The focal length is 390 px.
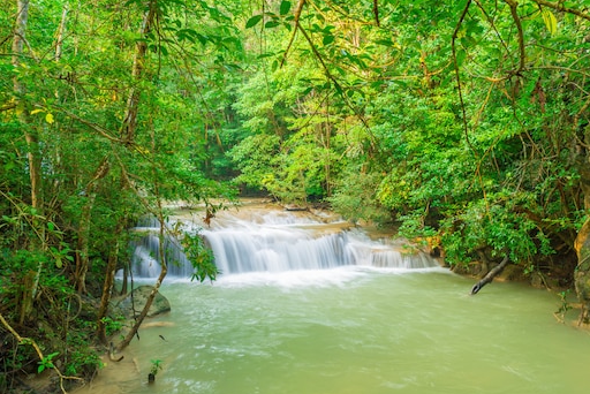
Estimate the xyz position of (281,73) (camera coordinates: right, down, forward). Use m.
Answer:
(-0.09, -0.82, 2.60)

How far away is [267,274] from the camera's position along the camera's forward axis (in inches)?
421

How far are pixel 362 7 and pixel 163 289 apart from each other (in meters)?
7.01

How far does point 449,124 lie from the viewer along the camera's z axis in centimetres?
815

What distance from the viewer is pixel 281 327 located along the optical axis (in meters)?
6.57

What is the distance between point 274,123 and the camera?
17847 mm

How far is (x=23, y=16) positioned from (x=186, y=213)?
9.55 metres

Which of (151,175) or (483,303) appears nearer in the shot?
(151,175)

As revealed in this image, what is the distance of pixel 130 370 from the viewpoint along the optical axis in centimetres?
469

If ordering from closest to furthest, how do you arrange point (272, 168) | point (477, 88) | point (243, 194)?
point (477, 88)
point (272, 168)
point (243, 194)

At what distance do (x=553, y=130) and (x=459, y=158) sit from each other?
5.69 feet

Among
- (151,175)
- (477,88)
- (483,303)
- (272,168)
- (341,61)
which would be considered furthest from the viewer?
(272,168)

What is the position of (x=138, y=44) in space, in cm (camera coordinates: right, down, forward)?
(-145, -142, 366)

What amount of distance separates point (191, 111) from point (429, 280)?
7531mm

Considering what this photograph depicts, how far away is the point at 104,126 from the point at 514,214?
620cm

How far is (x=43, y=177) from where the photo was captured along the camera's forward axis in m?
4.08

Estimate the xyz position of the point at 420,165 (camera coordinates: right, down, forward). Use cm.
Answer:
(268, -68, 836)

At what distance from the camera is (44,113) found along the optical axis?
2412mm

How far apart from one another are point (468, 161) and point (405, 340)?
11.0 feet

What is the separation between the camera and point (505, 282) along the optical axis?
908 cm

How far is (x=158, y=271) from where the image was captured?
10105 mm

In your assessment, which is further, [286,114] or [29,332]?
[286,114]

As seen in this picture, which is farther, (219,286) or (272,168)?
(272,168)
